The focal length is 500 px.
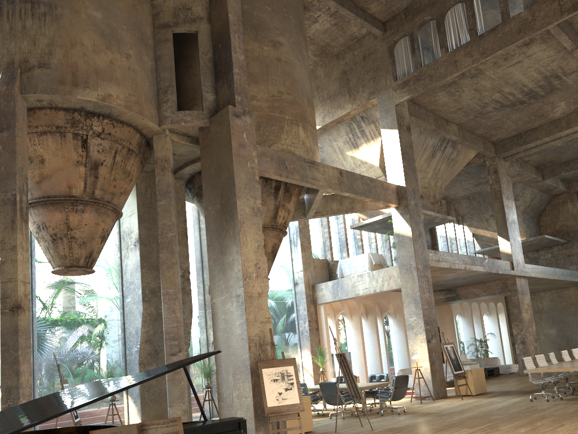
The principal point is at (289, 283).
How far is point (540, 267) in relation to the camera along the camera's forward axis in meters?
21.6

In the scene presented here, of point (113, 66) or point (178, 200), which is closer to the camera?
point (113, 66)

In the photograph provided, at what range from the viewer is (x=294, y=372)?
8793 mm

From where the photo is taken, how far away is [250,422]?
28.9 ft

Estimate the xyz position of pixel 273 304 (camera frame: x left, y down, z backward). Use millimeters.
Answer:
(1883, 2442, -60171)

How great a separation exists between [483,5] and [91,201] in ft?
54.1

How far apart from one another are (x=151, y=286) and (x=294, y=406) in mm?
5044

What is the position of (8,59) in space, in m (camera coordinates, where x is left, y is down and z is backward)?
(4.79, -3.85, -8.49)

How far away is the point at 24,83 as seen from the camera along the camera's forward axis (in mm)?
8418

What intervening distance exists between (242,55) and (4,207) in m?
5.43

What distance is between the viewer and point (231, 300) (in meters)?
9.36

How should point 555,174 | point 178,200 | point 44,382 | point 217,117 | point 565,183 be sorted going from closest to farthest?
point 217,117 < point 178,200 < point 555,174 < point 565,183 < point 44,382

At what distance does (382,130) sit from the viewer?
15370 millimetres

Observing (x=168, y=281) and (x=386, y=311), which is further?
(x=386, y=311)

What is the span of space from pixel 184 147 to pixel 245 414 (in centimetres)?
610

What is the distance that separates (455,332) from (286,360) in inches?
662

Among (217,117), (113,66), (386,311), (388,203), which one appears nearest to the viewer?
(113,66)

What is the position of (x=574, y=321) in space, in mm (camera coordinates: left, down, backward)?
(-15051, 1955, -26167)

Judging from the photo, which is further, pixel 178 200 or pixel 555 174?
pixel 555 174

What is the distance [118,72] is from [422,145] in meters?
12.1

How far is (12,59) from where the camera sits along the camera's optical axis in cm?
848

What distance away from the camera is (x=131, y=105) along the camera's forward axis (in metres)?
9.29

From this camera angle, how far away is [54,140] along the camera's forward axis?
9.02 meters
